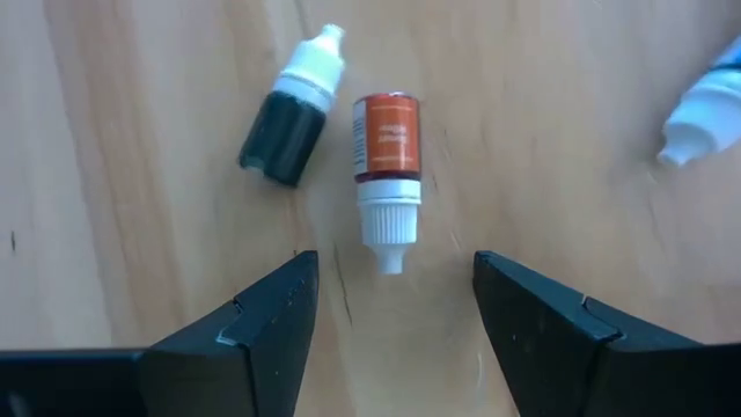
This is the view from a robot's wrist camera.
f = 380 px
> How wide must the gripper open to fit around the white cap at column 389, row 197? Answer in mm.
I'd say 14 millimetres.
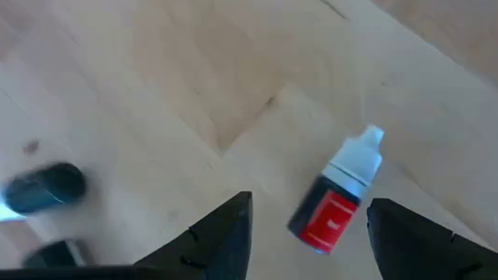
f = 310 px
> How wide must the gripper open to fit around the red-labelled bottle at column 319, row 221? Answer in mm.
I'd say 17 millimetres.
